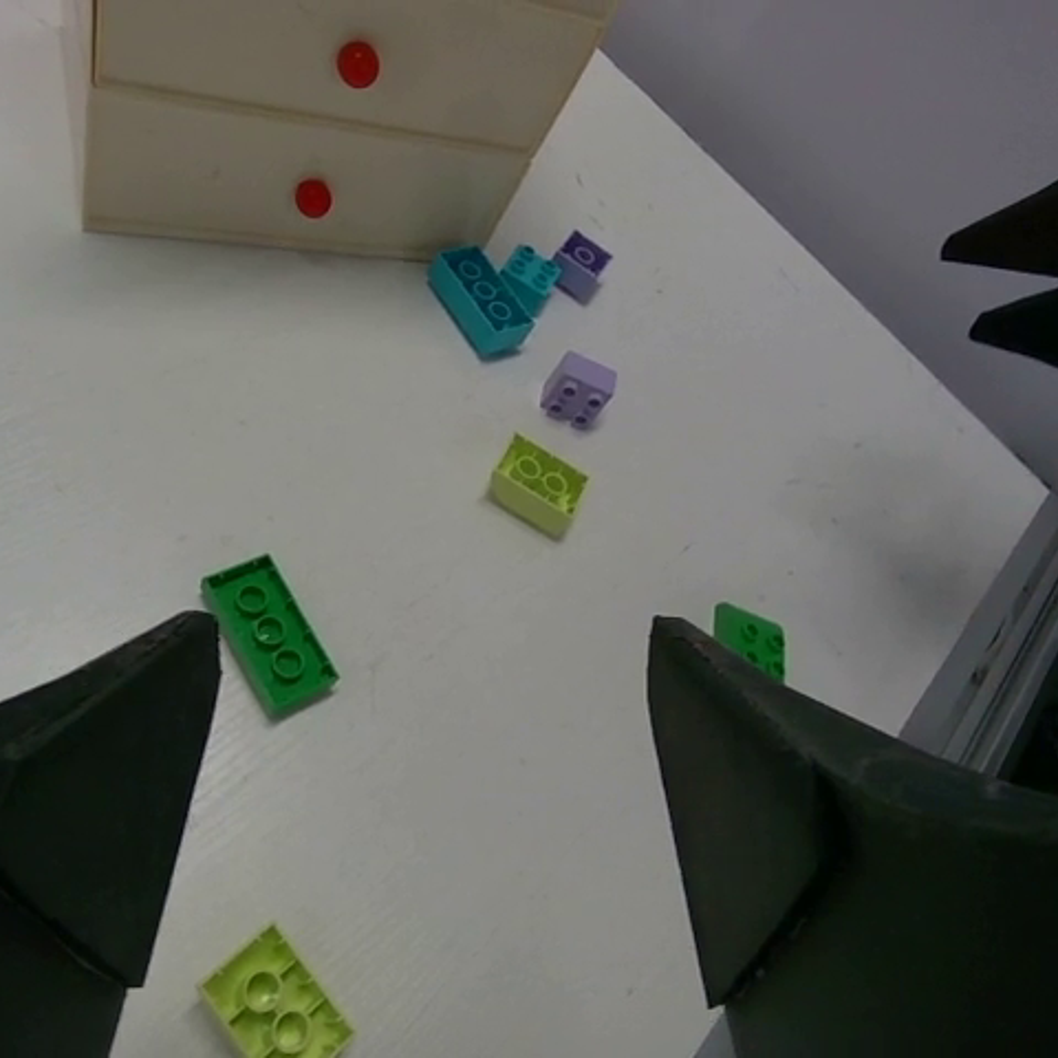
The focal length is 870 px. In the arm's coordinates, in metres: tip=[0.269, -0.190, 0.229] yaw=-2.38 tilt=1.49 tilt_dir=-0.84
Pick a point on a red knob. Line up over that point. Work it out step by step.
Red knob: pixel (355, 60)
Going straight down, the gripper lands at: (220, 892)
Gap right in the picture ≈ -0.016 m (measured in the arm's xy plane; from this camera angle, the point appears right of the landing spot)
Gap up in the picture ≈ 0.327 m
Picture right, in the arm's axes = (cos(yaw), sin(yaw)) = (cos(-2.38), sin(-2.38)) = (-0.724, -0.690)
Picture up, in the arm's axes = (-sin(yaw), cos(yaw)) = (0.690, -0.724)
Move = gap right * picture right + gap up * picture up = -0.016 * (-0.724, -0.690) + 0.327 * (0.690, -0.724) = (0.237, -0.226) m
New position = tip + move = (0.269, -0.190) + (0.237, -0.226) = (0.506, -0.416) m
Distance to move = sqrt(0.237^2 + (-0.226)^2) = 0.327 m
Lined up to begin with (within 0.02 m)? 0.327 >= 0.02, so no
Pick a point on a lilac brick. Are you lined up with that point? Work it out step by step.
Lilac brick: pixel (580, 384)
Going straight down, the gripper lands at: (220, 892)
Gap right in the picture ≈ 0.148 m
Gap up in the picture ≈ 0.272 m
Picture right, in the arm's axes = (cos(yaw), sin(yaw)) = (cos(-2.38), sin(-2.38)) = (-0.724, -0.690)
Picture up, in the arm's axes = (-sin(yaw), cos(yaw)) = (0.690, -0.724)
Move = gap right * picture right + gap up * picture up = 0.148 * (-0.724, -0.690) + 0.272 * (0.690, -0.724) = (0.081, -0.299) m
New position = tip + move = (0.269, -0.190) + (0.081, -0.299) = (0.350, -0.489) m
Distance to move = sqrt(0.081^2 + (-0.299)^2) = 0.310 m
Lined up (within 0.02 m)? 0.310 >= 0.02, so no
